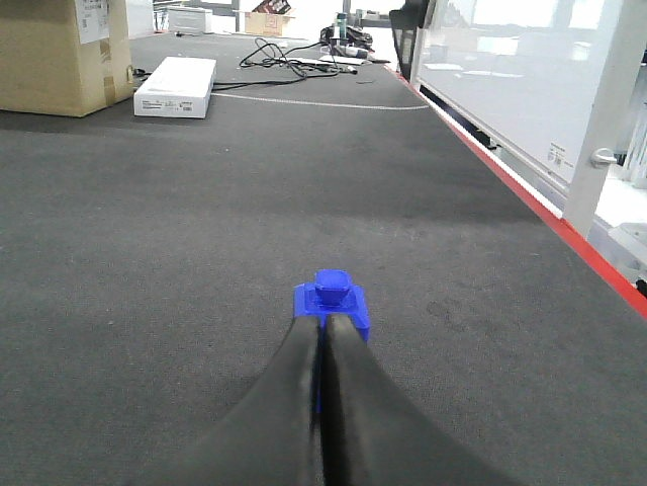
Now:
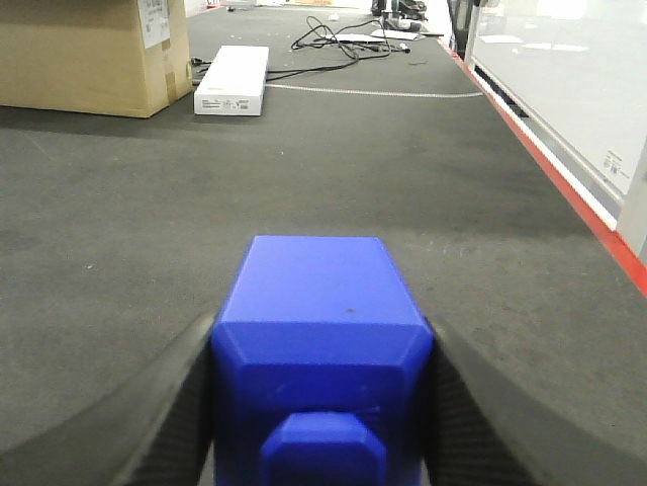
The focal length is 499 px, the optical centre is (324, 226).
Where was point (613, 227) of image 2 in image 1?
[560, 215]
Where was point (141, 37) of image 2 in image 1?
[76, 32]
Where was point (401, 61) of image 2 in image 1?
[349, 80]
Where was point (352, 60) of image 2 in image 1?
[300, 77]
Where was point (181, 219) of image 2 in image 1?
[111, 205]
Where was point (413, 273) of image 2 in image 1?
[364, 254]
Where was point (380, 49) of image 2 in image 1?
[328, 70]
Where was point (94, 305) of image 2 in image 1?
[0, 285]
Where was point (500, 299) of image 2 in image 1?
[454, 276]
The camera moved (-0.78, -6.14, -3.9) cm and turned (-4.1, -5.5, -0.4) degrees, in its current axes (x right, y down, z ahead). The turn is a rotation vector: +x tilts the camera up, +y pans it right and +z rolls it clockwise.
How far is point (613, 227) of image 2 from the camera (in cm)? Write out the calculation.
Match in image 1: (560, 215)
Lens distortion: small
Without the rotation = (560, 215) rotated by (4.1, 5.5, 0.4) degrees = (623, 180)
Shift in y = 180 − 227 = -47 px
Pixels from centre = 180 − 226 = -46 px
Depth = (focal length × move down − pixels from centre × move ahead) ÷ shift = (499 × (-6.14) − (-46) × (-3.9)) ÷ (-47) = (-3063.86 − 179.4) ÷ (-47) = -3243.26 ÷ (-47) = 69.0 cm
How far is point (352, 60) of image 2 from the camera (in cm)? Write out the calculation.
Match in image 1: (300, 77)
Lens distortion: small
Without the rotation = (300, 77) rotated by (4.1, 5.5, 0.4) degrees = (349, 37)
Shift in y = 37 − 60 = -23 px
Pixels from centre = 37 − 226 = -189 px
Depth = (focal length × move down − pixels from centre × move ahead) ÷ shift = (499 × (-6.14) − (-189) × (-3.9)) ÷ (-23) = (-3063.86 − 737.1) ÷ (-23) = -3800.96 ÷ (-23) = 165.3 cm
